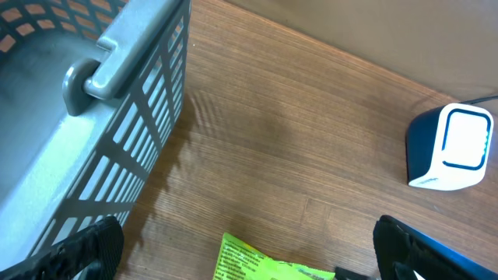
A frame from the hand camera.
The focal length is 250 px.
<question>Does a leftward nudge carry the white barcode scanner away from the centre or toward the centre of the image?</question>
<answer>Toward the centre</answer>
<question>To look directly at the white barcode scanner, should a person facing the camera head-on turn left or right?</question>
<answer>Left</answer>
